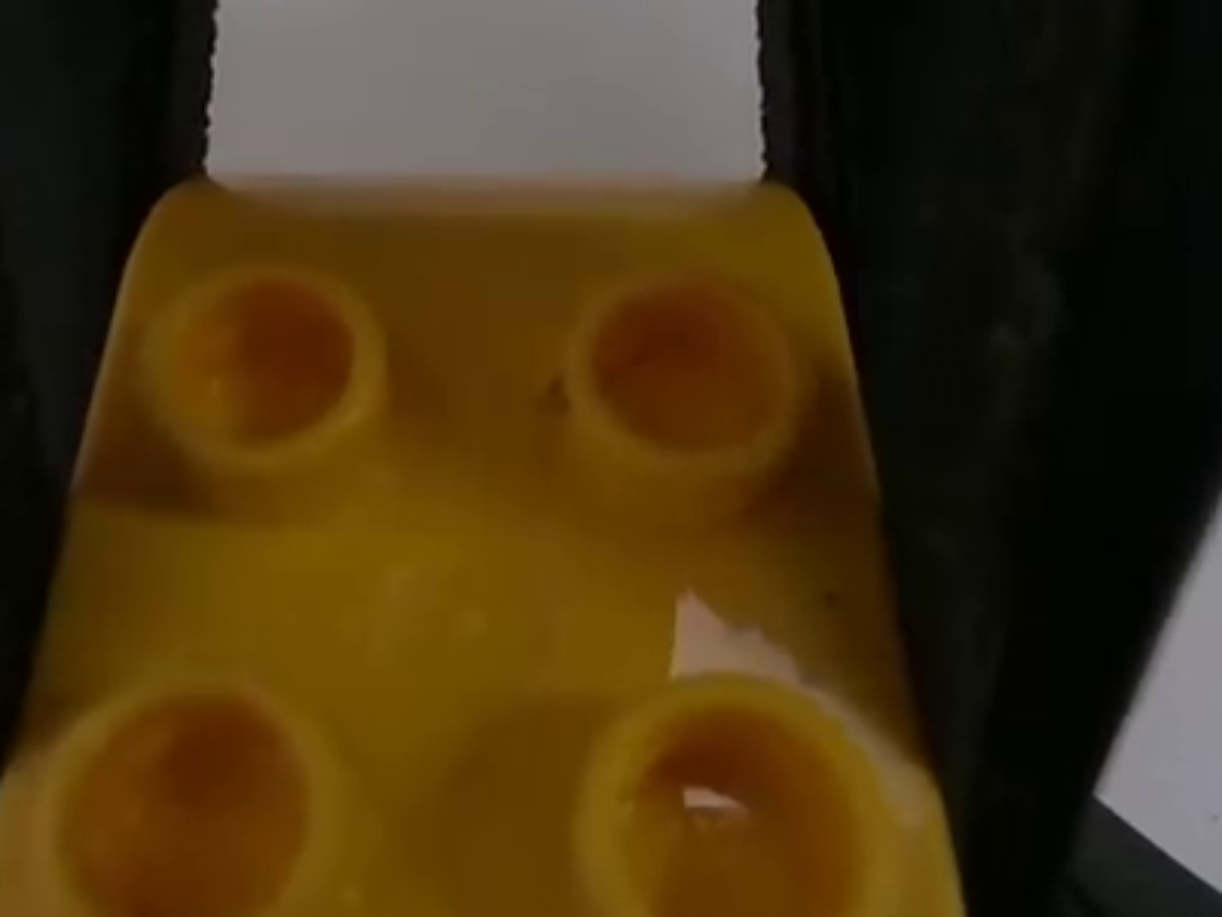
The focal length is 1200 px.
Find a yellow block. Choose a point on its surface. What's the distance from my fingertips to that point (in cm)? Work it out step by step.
Where the fingertips would meet: at (463, 719), depth: about 9.5 cm
Yellow block: at (325, 625), depth: about 5.8 cm
Ahead = object depth - fingertip depth = 5.8 - 9.5 = -3.7 cm
Right of the fingertips: about -0.7 cm
Down from the fingertips: about -1.8 cm
Straight-line distance = sqrt(ahead^2 + right^2 + down^2) = sqrt((-3.7)^2 + (-0.7)^2 + (-1.8)^2) = 4.2 cm
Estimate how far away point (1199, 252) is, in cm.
4.8
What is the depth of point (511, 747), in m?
0.054
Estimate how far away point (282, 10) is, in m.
0.160
